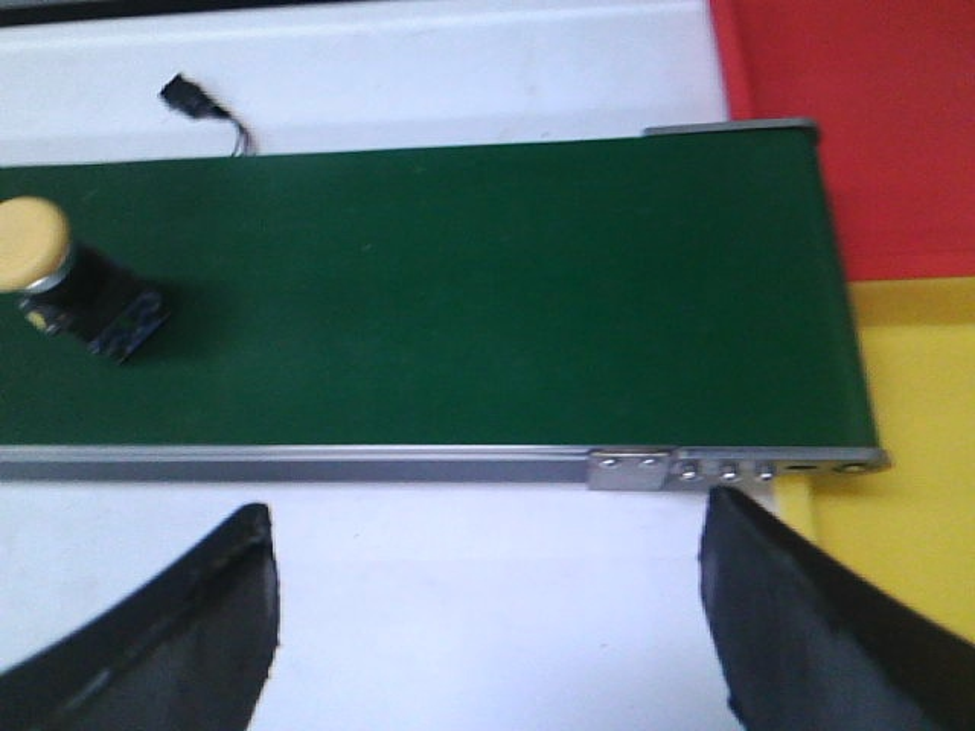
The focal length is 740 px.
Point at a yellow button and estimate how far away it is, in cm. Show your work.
Position in the image: (35, 235)
Opposite edges: (35, 198), (35, 280)
Size in pixels = 280 - 198 = 82 px
Real size ≈ 3.1 cm
Depth = focal length * real size / size in pixels = 740 * 3.1 / 82 = 28.0 cm
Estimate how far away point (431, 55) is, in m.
0.46
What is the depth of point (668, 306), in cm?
31.0
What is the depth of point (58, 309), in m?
0.30
